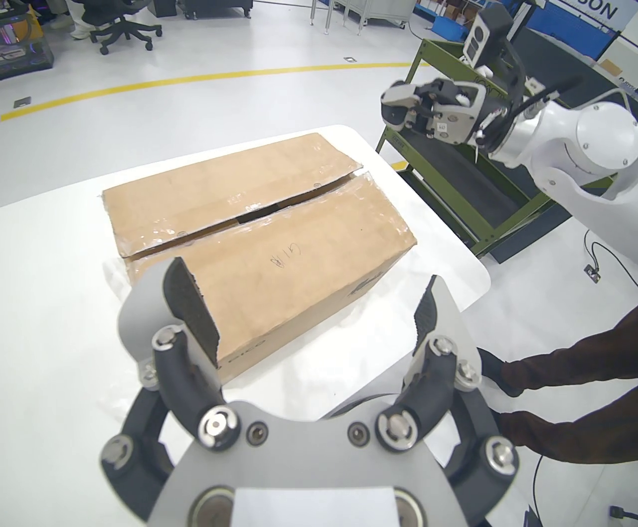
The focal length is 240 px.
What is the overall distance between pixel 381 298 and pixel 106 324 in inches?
17.69

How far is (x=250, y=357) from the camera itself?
0.276 metres

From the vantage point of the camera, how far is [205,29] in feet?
7.971

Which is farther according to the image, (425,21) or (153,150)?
(425,21)

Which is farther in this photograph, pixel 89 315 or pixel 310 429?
pixel 89 315

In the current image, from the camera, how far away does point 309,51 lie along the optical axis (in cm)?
253.3

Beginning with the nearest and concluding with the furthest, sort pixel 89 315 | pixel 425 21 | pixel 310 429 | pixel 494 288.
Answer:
pixel 310 429 < pixel 89 315 < pixel 494 288 < pixel 425 21

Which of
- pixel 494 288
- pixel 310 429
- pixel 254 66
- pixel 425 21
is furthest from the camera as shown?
pixel 425 21

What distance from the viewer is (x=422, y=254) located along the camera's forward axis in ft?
1.667

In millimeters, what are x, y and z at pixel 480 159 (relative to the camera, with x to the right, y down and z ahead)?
(769, -481, 1036)

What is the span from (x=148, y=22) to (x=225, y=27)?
83.2 centimetres

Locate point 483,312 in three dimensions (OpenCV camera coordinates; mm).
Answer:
(891, 233, 1189)

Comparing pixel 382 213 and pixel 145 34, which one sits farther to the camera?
pixel 145 34

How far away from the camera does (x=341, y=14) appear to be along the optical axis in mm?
3443

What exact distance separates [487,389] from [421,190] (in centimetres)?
97.2

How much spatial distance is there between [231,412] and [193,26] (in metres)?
3.813

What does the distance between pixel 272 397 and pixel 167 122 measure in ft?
6.306

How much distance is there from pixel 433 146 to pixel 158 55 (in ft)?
8.376

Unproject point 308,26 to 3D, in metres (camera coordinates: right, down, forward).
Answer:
(-0.016, -3.150, 2.945)

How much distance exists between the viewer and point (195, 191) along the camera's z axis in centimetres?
27.6

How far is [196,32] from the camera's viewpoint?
2.360 m

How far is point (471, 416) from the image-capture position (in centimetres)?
7.3

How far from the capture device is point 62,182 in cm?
116.1
